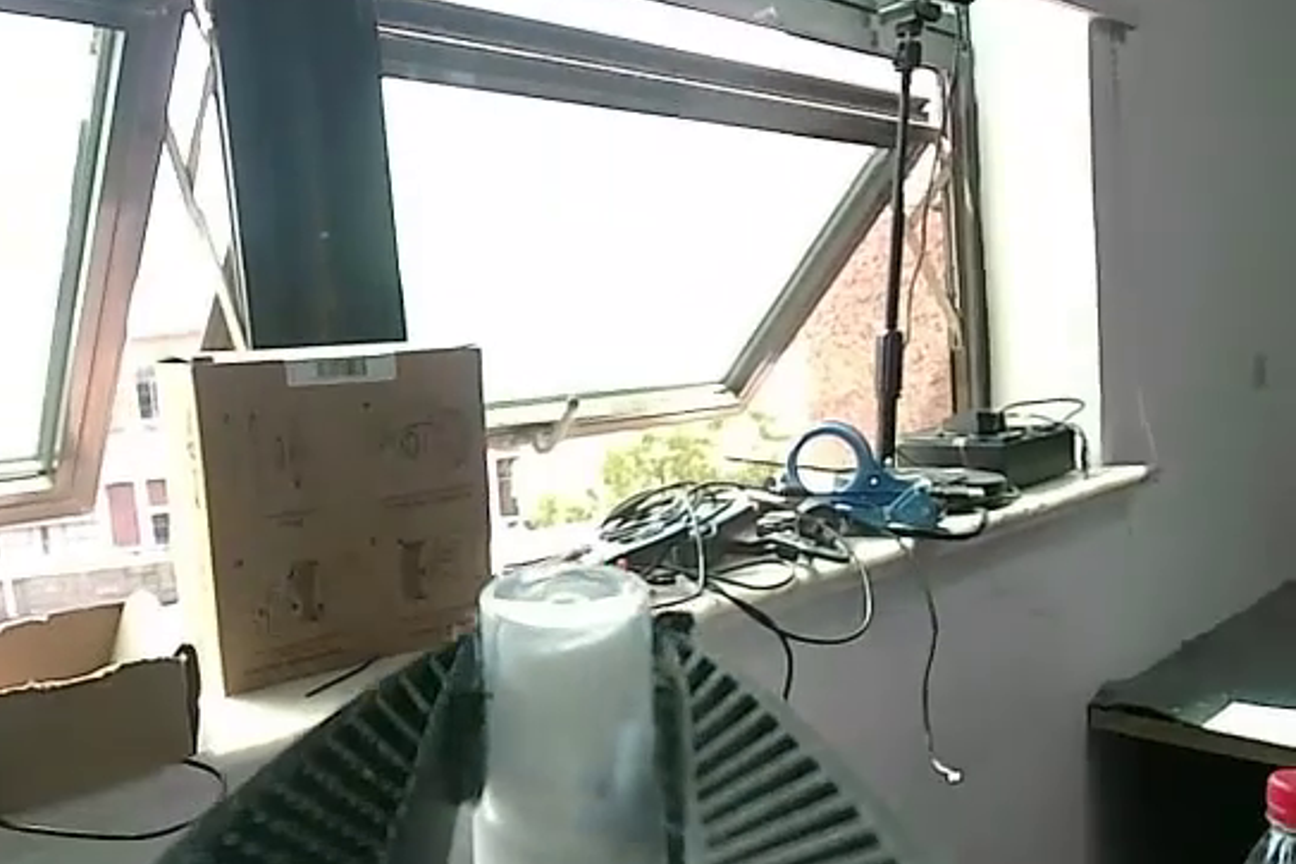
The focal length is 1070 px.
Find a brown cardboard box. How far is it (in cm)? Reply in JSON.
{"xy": [328, 488], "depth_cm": 60.7}
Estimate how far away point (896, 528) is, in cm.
87.3
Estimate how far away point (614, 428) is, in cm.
138.2
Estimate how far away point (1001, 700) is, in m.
1.03
